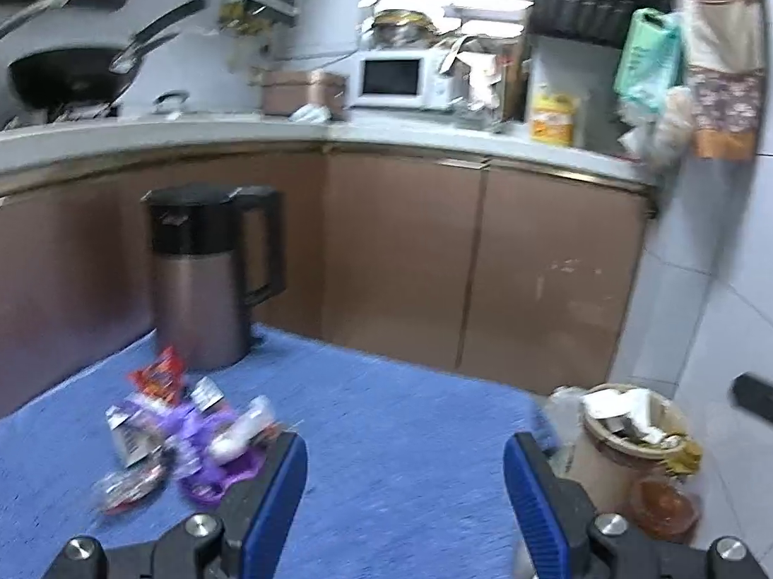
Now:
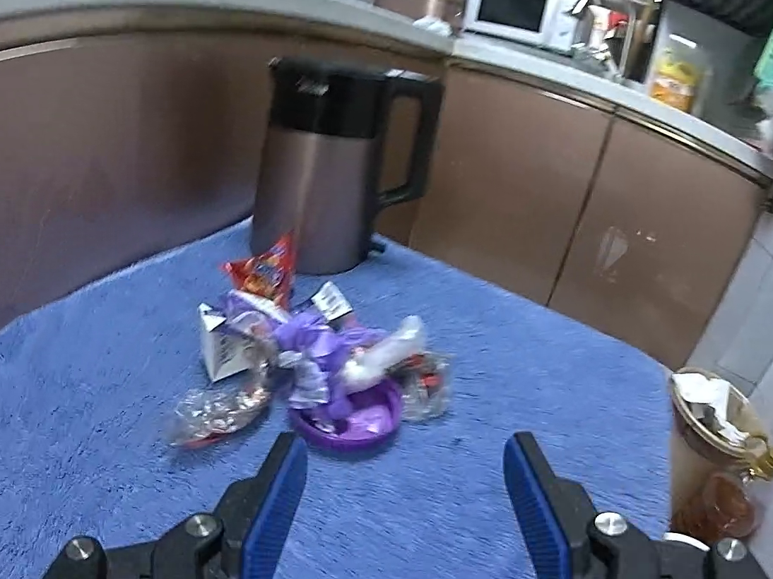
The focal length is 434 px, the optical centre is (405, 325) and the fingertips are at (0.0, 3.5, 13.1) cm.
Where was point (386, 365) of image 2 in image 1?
[246, 438]
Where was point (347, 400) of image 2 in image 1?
[220, 468]
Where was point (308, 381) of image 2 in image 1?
[181, 457]
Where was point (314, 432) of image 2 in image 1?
[194, 495]
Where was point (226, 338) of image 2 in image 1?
[130, 432]
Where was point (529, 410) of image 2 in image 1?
[382, 459]
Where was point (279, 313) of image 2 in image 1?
[165, 408]
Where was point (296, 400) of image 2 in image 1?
[180, 472]
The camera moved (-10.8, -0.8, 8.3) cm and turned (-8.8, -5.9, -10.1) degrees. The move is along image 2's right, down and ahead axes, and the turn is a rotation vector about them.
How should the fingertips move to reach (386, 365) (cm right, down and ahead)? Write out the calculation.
Match in image 1: (246, 438)
Lens distortion: too large to triangulate
Depth by eye ≈ 32.7 cm
Right of the camera = (x - centre x) × depth / focal length = (386 - 405) × 32.7 / 434 = -1.4 cm
Down from the camera = (y - centre y) × depth / focal length = (365 - 325) × 32.7 / 434 = 3.0 cm
Offset = (right, down, depth) - fingertips = (-1.4, 3.0, 32.7) - (0.0, 3.5, 13.1) = (-1.4, -0.5, 19.6) cm
Is that point where the fingertips would close? no
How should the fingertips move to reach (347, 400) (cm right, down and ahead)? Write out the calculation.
Match in image 1: (220, 468)
Lens distortion: too large to triangulate
Depth by eye ≈ 30.7 cm
Right of the camera = (x - centre x) × depth / focal length = (347 - 405) × 30.7 / 434 = -4.1 cm
Down from the camera = (y - centre y) × depth / focal length = (400 - 325) × 30.7 / 434 = 5.3 cm
Offset = (right, down, depth) - fingertips = (-4.1, 5.3, 30.7) - (0.0, 3.5, 13.1) = (-4.1, 1.8, 17.6) cm
Is that point where the fingertips would close? no
